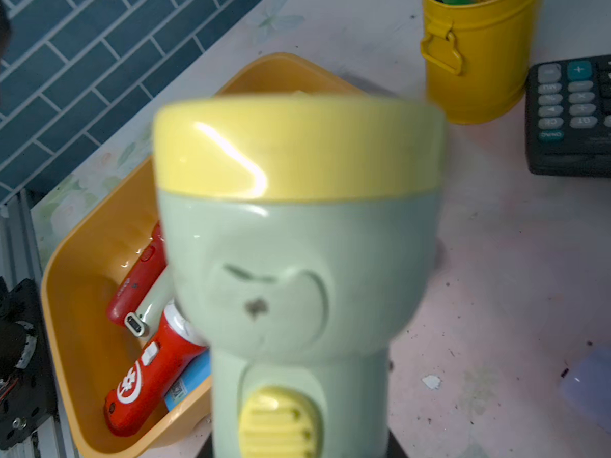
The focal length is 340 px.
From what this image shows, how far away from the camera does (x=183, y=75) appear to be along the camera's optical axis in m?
0.57

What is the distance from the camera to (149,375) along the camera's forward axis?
27.0 cm

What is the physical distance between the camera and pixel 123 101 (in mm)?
600

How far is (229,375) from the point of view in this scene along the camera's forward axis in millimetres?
60

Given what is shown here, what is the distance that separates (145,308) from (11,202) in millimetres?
444

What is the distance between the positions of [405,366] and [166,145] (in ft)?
0.87

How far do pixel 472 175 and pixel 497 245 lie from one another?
0.226ft

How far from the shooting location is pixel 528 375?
0.808 ft

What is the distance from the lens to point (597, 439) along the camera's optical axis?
22.0cm

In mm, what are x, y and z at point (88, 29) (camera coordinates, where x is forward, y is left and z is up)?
(518, 330, 282)

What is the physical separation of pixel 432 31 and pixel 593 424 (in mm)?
285

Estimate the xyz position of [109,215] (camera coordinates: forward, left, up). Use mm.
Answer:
(378, 221, 14)

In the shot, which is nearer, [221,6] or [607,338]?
[607,338]

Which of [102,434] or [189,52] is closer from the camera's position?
[102,434]

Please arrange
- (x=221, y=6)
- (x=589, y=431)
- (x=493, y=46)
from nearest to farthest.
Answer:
(x=589, y=431), (x=493, y=46), (x=221, y=6)

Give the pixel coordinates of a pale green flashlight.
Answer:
(290, 297)

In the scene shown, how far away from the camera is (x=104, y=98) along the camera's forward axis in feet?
1.90

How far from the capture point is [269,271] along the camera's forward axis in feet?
0.17
